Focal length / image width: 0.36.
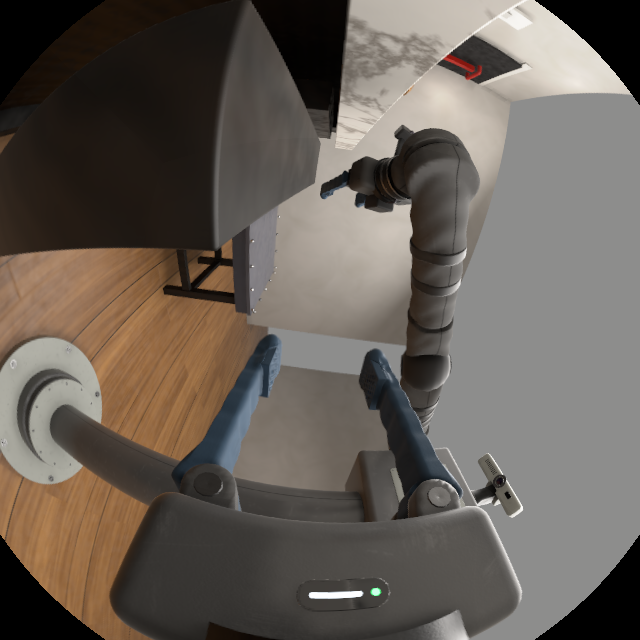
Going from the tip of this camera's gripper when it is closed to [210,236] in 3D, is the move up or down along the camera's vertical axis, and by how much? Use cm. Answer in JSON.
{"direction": "up", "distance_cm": 5.5}

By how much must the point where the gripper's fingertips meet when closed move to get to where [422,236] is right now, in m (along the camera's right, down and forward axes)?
(0.119, -0.130, 0.068)

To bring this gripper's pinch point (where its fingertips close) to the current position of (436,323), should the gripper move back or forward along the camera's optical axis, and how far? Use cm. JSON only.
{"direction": "forward", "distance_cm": 14.1}

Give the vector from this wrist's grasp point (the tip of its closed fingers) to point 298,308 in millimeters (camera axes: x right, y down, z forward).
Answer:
(-275, -179, 2772)

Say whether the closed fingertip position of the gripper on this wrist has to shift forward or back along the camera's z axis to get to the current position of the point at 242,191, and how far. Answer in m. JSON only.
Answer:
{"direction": "back", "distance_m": 0.108}

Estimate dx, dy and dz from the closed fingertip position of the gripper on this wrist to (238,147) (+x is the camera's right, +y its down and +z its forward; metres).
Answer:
(-0.025, -0.083, -0.122)

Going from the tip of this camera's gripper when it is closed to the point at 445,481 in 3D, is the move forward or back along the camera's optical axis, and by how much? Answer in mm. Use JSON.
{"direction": "back", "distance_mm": 108}

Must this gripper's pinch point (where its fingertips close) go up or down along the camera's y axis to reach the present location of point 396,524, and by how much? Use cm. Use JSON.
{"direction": "down", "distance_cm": 2.1}

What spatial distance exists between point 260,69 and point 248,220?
58 mm

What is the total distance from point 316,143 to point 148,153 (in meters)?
0.299

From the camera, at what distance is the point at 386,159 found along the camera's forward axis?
0.252 meters

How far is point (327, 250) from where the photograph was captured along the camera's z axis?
2.472 metres

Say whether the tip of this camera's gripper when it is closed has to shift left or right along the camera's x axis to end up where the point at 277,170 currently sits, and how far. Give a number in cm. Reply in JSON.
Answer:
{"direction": "left", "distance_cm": 2.4}

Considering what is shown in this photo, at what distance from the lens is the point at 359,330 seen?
3.106m

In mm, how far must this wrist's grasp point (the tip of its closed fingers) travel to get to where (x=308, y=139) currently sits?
210

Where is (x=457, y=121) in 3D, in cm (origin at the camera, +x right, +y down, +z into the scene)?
(141.3, -204.0, 145.6)

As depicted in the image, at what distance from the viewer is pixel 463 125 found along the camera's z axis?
4.814 ft

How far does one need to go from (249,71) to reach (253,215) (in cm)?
5.6

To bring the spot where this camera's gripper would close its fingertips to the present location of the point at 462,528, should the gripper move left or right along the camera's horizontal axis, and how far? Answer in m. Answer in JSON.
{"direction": "right", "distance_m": 0.037}

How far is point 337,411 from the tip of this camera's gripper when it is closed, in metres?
3.606
